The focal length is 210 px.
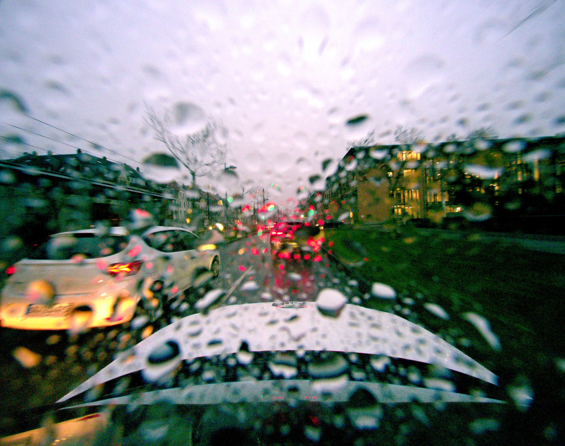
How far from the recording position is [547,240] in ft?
26.4

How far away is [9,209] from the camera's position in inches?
156

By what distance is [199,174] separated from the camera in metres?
13.2

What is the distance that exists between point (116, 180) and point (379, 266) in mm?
57029

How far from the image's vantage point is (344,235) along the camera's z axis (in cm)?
1699

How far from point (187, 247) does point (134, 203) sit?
6.33 meters

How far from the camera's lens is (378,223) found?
38174 millimetres

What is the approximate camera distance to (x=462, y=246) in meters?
7.76

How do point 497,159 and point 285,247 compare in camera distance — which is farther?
point 497,159

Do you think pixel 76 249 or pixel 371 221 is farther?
pixel 371 221

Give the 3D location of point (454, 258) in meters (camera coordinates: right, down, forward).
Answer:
(5.04, 1.08, 6.33)

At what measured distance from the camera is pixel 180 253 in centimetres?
402

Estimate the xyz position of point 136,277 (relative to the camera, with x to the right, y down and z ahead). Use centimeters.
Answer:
(-196, 72, 276)

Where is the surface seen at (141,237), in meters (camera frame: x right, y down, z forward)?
(-2.17, 0.23, 3.15)

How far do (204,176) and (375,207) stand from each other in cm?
3228

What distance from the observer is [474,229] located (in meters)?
14.1

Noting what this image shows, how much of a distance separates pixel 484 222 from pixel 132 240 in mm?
18329

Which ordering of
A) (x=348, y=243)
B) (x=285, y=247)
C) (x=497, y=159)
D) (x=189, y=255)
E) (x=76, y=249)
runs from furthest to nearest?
1. (x=497, y=159)
2. (x=348, y=243)
3. (x=285, y=247)
4. (x=189, y=255)
5. (x=76, y=249)

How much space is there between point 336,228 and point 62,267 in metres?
25.4

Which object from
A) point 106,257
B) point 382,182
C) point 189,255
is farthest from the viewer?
point 382,182

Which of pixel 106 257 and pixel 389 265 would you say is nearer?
pixel 106 257

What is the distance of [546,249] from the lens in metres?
6.49

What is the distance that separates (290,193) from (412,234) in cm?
875
